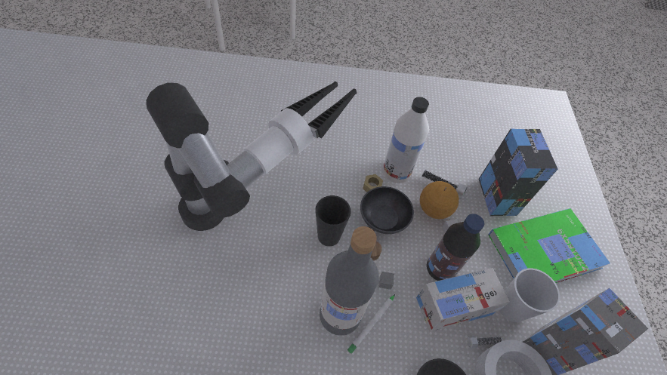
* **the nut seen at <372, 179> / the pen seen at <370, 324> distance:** 31.7 cm.
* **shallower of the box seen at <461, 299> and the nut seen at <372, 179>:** The box.
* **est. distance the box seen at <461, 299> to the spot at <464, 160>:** 38.4 cm.
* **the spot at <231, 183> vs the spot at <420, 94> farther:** The spot at <420, 94>.
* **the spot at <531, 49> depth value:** 238.6 cm.
